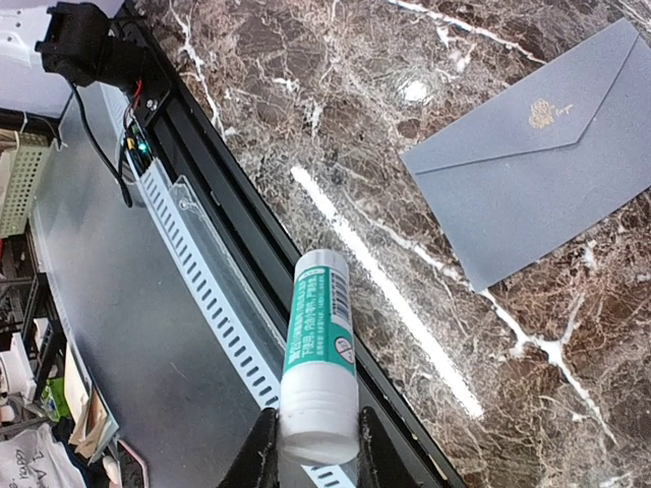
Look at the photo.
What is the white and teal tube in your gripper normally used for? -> Sticking paper together
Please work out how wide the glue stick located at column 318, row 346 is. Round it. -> ~0.02 m.
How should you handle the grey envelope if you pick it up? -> Gently, without creasing it
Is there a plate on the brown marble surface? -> No, there isn't
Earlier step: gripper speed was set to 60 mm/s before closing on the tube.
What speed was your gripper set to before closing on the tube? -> 60 mm/s
